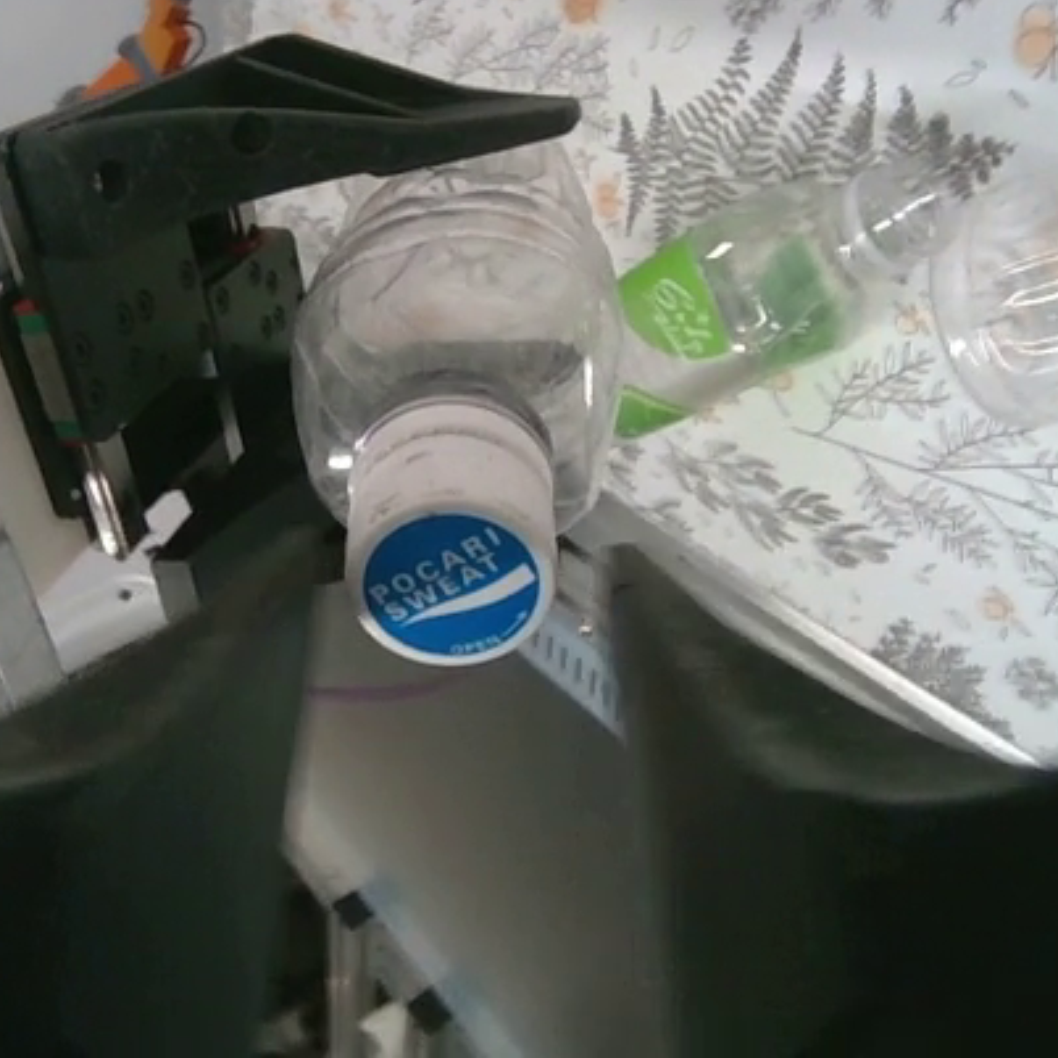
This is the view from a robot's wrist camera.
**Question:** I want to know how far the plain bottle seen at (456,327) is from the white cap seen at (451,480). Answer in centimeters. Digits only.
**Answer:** 4.1

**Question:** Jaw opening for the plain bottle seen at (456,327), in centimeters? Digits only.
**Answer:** 5.8

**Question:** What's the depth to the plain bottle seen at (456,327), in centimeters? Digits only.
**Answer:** 17.3

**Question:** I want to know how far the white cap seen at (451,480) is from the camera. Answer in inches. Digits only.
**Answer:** 5.5

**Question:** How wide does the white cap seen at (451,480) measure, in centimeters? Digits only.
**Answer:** 2.8

